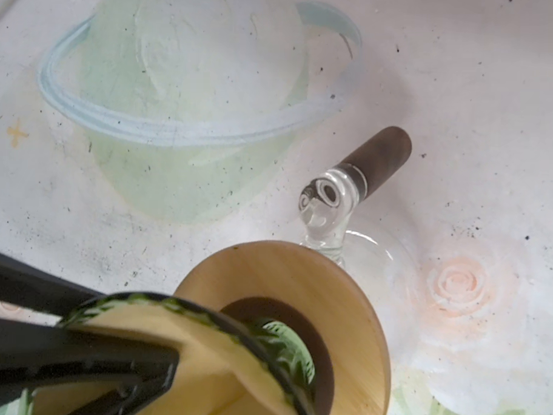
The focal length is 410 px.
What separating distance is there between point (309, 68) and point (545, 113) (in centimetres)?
15.5

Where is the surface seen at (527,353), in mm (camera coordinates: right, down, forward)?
(154, 84, 223)

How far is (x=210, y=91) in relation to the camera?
32.0 cm

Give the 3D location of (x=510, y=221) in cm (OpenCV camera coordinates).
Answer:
(14.4, 0.8, 22.8)

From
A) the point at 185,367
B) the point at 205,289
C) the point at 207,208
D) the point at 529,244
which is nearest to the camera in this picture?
the point at 185,367

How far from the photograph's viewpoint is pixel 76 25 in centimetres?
37.5

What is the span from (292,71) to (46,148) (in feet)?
0.75

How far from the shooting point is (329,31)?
28.0 centimetres

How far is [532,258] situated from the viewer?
8.76 inches

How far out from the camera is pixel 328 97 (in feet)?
0.92

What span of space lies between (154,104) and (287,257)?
0.740 feet

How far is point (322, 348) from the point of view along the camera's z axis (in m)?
0.15

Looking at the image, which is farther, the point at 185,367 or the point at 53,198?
the point at 53,198

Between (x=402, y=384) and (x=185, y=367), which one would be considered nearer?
(x=185, y=367)

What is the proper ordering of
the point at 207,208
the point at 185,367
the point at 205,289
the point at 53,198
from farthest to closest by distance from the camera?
the point at 53,198 → the point at 207,208 → the point at 205,289 → the point at 185,367

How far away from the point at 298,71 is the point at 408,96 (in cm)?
8.0

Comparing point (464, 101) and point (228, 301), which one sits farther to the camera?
point (464, 101)

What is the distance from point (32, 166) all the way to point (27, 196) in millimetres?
25

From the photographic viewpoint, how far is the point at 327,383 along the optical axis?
152 millimetres

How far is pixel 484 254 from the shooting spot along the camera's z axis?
23.5cm

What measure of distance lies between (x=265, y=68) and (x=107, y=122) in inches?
5.59

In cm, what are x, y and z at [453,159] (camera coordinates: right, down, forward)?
(11.3, -2.8, 24.3)

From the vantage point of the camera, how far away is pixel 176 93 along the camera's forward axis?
0.33 m
